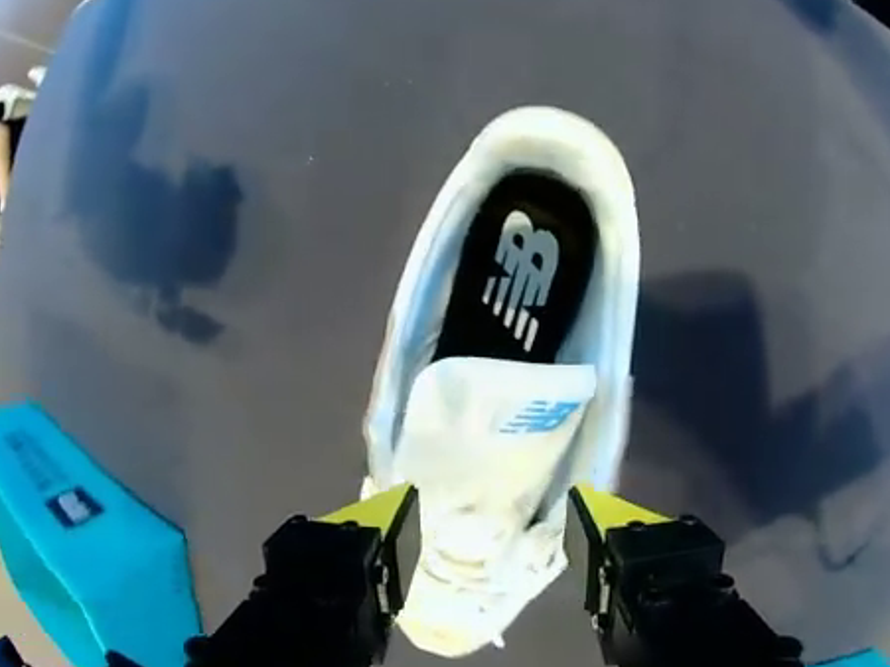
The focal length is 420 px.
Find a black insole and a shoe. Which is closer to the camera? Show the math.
Black insole: at (523, 277), depth ≈ 19.1 cm
Shoe: at (502, 385), depth ≈ 12.5 cm
Comparison: 12.5 < 19.1
Closer: shoe
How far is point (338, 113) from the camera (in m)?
0.23
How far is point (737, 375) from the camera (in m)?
0.22
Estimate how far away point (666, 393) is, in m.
0.23
